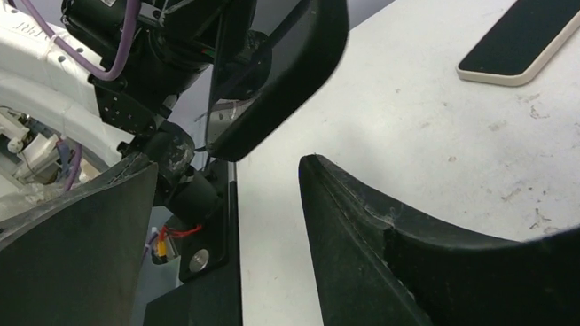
> Can you see if the phone at (551, 9) is left of the fingertips?
no
> Tell me the along-axis distance from the gripper's tips to the phone at (551, 9). Answer in a sentence.
Counting only the direction the gripper points, the phone at (551, 9) is ahead of the jaw tips by 24.7 centimeters.
